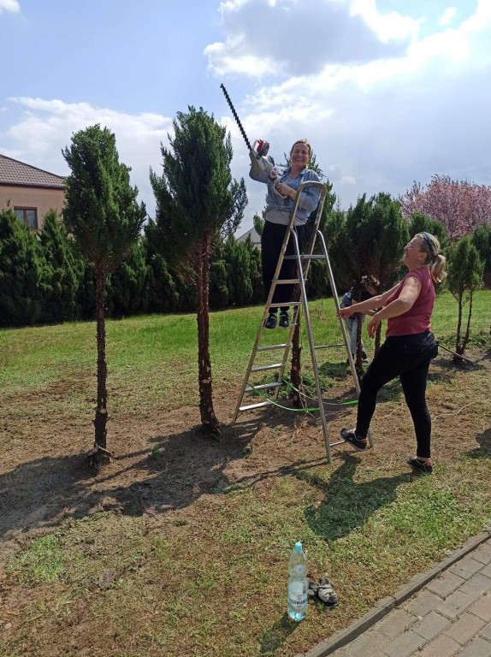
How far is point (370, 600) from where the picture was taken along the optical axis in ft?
9.04

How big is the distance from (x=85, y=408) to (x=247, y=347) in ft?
13.4

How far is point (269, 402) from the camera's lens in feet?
16.8

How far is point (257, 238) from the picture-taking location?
43.8 meters

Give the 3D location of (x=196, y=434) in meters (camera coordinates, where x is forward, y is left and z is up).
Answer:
(5.09, 0.53, -1.14)

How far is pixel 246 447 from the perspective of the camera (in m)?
4.86

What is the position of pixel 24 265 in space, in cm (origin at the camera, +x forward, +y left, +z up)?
(1408, 662, 188)

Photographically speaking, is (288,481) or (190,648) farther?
(288,481)

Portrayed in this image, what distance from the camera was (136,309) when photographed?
53.5ft

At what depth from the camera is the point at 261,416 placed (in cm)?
580

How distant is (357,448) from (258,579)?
194 cm

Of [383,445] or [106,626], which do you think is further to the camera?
[383,445]

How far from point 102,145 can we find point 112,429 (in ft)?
9.87

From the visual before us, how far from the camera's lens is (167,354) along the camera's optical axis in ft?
29.9

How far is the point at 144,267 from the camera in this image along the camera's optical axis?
1616 cm

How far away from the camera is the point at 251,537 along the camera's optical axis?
10.9 ft

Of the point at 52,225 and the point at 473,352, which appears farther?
the point at 52,225

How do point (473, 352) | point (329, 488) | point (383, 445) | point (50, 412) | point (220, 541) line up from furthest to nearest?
point (473, 352) > point (50, 412) > point (383, 445) > point (329, 488) > point (220, 541)

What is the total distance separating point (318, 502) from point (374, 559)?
0.74 meters

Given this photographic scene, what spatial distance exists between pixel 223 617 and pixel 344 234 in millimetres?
5358

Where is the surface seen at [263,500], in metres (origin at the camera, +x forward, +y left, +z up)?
(3.82, -0.15, -1.40)

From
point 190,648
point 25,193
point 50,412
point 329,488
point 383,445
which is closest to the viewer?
point 190,648

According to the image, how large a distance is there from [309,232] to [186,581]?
4242 millimetres
